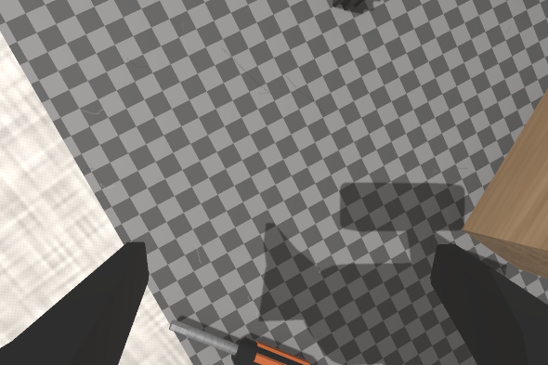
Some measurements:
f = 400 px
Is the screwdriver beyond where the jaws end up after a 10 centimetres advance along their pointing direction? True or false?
False

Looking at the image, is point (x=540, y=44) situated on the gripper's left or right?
Right

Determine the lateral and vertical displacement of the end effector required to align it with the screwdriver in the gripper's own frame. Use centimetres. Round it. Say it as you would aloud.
One centimetre left, twelve centimetres down

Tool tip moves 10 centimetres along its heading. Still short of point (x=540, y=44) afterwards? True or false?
True

